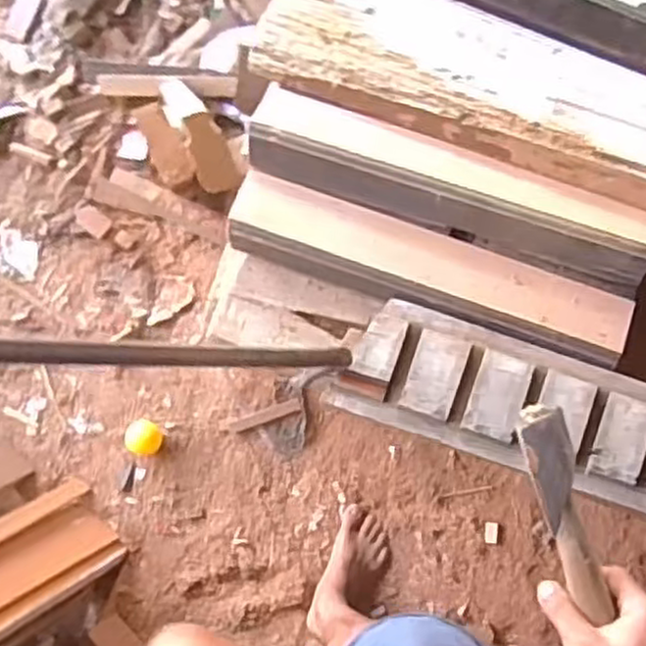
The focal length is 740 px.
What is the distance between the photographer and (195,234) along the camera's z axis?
1552 millimetres

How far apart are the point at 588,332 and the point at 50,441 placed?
1.10 meters

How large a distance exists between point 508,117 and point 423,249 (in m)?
0.16

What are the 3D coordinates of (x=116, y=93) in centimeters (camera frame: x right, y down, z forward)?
(-38.5, -42.4, 156.2)

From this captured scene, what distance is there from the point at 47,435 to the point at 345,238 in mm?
921

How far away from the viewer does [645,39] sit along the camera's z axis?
0.85 metres

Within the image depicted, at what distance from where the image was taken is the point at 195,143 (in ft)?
3.74

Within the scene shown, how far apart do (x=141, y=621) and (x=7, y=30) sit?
116.2cm

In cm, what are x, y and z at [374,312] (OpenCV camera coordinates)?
(5.9, -0.9, 82.0)

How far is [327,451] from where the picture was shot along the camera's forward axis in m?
1.44

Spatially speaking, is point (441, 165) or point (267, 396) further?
point (267, 396)

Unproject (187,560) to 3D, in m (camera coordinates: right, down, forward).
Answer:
(-0.260, 0.461, 1.406)

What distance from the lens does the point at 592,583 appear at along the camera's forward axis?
1.661ft

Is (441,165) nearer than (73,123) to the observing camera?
Yes

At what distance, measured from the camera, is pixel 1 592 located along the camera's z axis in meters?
1.15

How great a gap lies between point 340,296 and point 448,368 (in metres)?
0.15

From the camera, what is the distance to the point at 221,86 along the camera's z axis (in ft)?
5.09

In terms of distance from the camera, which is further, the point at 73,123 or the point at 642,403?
the point at 73,123

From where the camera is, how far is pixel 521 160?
2.604ft

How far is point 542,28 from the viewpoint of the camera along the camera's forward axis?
2.914 feet

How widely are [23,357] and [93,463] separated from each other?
0.97 metres
